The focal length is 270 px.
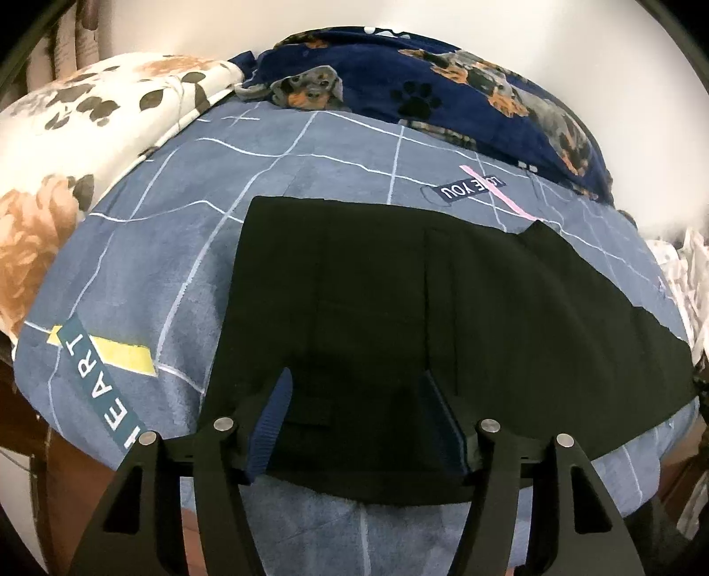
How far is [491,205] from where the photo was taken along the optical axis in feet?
0.886

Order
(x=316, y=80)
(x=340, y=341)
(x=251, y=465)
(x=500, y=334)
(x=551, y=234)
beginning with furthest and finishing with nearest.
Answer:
(x=316, y=80), (x=551, y=234), (x=500, y=334), (x=340, y=341), (x=251, y=465)

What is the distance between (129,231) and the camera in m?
0.168

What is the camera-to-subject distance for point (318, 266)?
0.142 metres

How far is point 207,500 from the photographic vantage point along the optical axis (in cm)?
4.2

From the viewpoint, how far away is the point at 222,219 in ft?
0.577

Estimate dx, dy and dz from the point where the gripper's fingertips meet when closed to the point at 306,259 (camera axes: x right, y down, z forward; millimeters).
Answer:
(-25, -55, 12)

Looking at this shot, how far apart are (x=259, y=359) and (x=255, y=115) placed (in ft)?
1.192

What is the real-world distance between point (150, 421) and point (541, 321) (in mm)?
258

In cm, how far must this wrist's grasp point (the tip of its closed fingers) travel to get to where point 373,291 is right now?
4.1

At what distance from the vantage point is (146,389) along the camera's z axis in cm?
11.6

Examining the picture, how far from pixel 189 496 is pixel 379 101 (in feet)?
1.541

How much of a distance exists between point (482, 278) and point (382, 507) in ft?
0.481

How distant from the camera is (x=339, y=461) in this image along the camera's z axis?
0.106 m

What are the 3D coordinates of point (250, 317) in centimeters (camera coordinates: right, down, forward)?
(-4.9, 0.9, 12.3)

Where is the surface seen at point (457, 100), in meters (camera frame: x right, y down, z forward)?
(0.156, -0.299, 0.312)

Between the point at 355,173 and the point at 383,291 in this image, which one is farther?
the point at 355,173

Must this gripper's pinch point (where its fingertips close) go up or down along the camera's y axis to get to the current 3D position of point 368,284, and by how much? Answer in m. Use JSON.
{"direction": "up", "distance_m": 0.042}

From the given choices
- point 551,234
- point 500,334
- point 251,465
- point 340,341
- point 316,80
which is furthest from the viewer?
point 316,80

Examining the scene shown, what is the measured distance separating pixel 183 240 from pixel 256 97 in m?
0.355

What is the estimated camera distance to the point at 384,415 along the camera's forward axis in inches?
4.62

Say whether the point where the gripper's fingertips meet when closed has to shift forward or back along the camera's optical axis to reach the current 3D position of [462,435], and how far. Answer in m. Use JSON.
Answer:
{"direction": "back", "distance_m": 0.062}

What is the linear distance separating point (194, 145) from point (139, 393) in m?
0.269

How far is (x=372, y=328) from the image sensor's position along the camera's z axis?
0.134m

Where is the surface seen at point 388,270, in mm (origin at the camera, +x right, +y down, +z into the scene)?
(19, -15, 150)

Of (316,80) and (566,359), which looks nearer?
(566,359)

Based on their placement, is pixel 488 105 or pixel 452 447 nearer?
pixel 452 447
